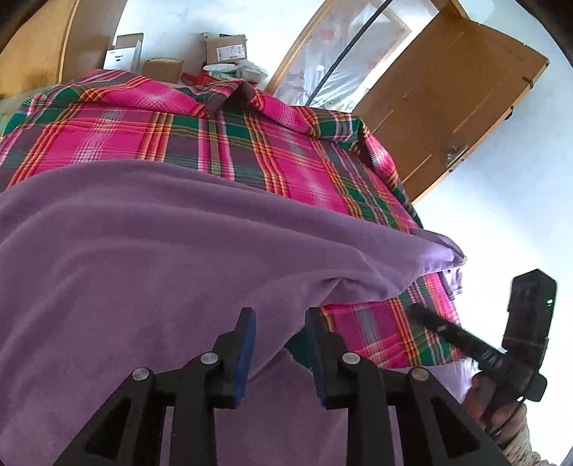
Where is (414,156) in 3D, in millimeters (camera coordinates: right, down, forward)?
(751, -465, 1158)

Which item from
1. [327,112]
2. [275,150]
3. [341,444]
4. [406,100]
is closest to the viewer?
[341,444]

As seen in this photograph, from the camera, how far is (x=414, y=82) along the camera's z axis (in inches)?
45.52

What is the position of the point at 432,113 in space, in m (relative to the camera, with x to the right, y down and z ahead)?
(0.871, -0.741, 1.046)

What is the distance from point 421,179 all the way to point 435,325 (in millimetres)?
1181

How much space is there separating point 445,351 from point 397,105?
62.52 inches

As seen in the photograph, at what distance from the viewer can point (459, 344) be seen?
0.435 ft

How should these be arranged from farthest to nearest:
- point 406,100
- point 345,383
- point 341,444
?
point 406,100, point 341,444, point 345,383

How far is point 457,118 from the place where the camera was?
0.893 metres

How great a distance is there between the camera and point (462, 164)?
1.096m

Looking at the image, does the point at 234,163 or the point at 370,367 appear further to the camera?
the point at 234,163

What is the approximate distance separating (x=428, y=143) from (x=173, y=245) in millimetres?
1393

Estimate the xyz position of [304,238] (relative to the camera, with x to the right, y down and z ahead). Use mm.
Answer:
(15, 4, 195)

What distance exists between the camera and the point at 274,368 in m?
0.127

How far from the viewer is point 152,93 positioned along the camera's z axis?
0.808 ft

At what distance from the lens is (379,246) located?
0.258 metres

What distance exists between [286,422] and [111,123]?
338 millimetres

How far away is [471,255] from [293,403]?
4.708ft

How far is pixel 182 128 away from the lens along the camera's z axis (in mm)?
247

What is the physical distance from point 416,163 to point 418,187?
5.91 inches

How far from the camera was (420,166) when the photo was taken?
1111 mm

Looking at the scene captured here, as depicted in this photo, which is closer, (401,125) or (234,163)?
(234,163)

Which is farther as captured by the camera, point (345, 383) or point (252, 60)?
point (252, 60)
